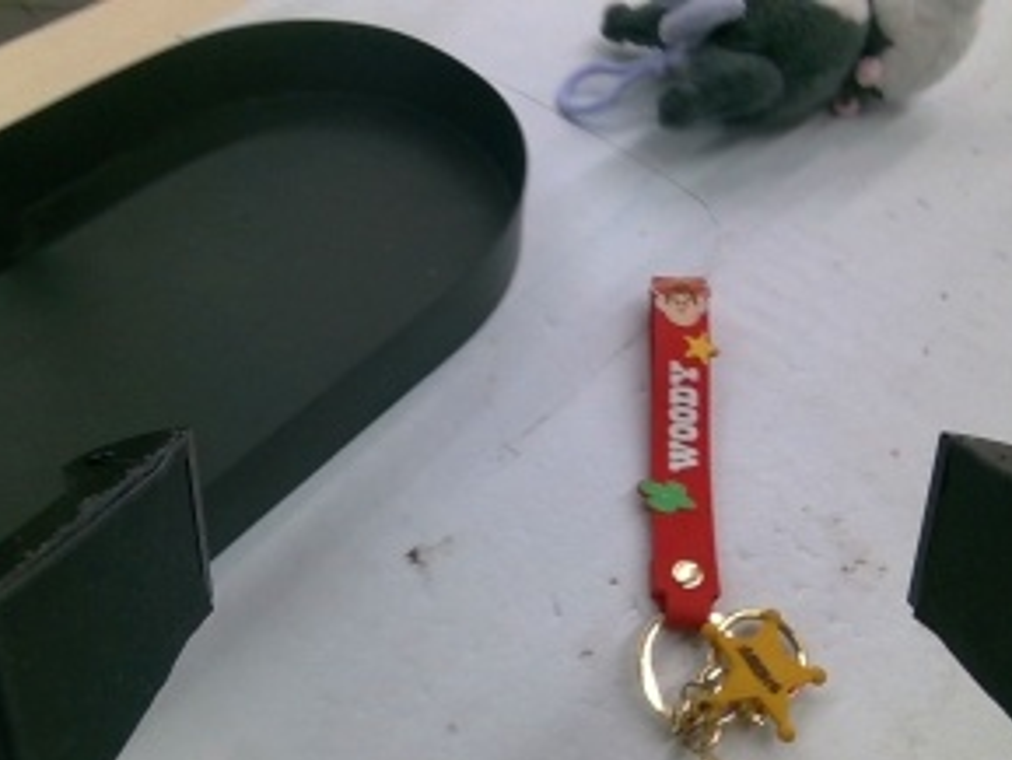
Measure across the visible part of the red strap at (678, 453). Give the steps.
True span ≈ 1.6 cm
Opposite edges: (651, 454), (707, 452)
Span in pixels = √((707 − 651)² + (454 − 452)²) = 56 px
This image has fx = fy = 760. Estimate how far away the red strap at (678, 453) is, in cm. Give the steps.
Depth = focal length × true span / span in pixels = 760 × 1.6 / 56 = 21.7 cm
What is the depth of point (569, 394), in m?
0.23
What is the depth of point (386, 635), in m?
0.19
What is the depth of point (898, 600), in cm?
19.5
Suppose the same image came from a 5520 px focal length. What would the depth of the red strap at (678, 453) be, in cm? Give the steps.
Depth = focal length × true span / span in pixels = 5520 × 1.6 / 56 = 157.7 cm
